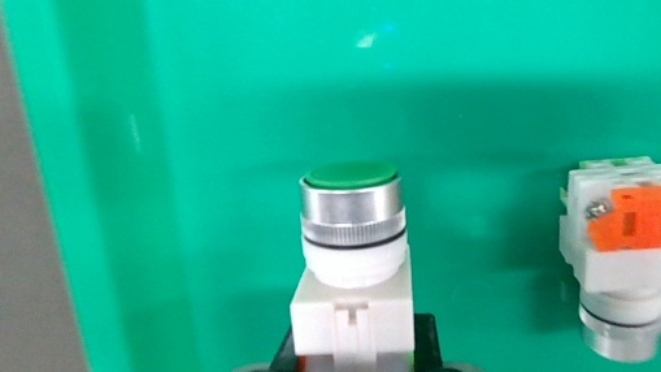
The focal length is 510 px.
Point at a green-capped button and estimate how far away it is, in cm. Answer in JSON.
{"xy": [339, 176], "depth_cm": 13.1}
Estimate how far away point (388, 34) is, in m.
0.161
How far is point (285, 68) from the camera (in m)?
0.164
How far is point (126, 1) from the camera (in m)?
0.154
